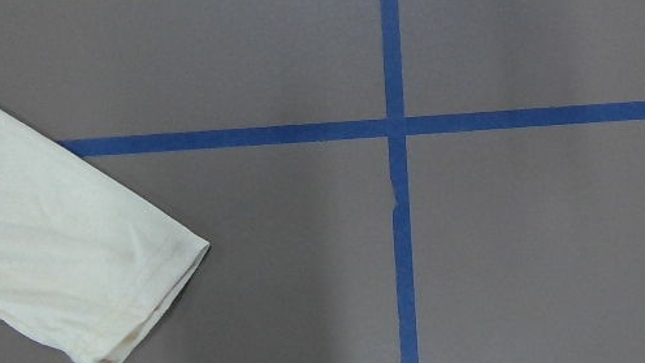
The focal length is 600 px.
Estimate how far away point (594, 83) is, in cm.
32.9
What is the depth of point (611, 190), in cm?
33.0
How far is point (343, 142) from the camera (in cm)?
33.2
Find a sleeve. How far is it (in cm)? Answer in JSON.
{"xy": [87, 263], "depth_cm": 33.6}
